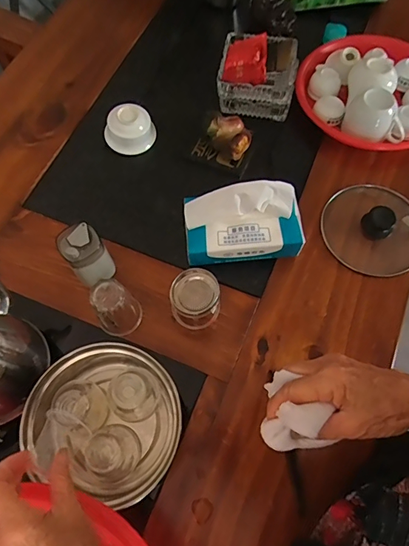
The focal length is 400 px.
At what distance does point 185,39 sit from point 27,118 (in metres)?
0.32

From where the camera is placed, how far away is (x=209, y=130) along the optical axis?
654 mm

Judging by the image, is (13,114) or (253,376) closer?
(253,376)

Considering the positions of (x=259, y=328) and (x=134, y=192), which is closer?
(x=259, y=328)

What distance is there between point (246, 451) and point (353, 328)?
0.688 feet

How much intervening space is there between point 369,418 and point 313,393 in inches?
1.75

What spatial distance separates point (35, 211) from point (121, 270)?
17.6cm

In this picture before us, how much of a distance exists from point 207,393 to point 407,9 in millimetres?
776

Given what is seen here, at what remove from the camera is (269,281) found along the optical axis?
0.57 meters

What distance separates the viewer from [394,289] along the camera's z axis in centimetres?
54.0

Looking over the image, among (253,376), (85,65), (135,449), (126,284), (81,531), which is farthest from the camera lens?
(85,65)

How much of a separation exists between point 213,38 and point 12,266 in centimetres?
60.2

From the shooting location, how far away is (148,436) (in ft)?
1.52

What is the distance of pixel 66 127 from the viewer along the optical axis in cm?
67.7

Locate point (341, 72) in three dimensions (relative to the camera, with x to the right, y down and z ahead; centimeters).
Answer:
(23.0, -33.7, 67.7)

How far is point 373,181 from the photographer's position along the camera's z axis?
0.64 metres

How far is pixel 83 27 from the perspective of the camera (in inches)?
30.71

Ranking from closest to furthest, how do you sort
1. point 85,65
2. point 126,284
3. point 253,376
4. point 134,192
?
1. point 253,376
2. point 126,284
3. point 134,192
4. point 85,65

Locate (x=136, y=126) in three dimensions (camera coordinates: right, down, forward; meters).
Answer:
(-0.111, -0.237, 0.652)

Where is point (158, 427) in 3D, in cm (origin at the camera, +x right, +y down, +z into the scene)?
(-5.3, 17.9, 46.7)

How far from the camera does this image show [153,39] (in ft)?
2.45

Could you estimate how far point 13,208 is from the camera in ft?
2.05

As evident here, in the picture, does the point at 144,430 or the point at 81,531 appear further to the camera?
the point at 144,430
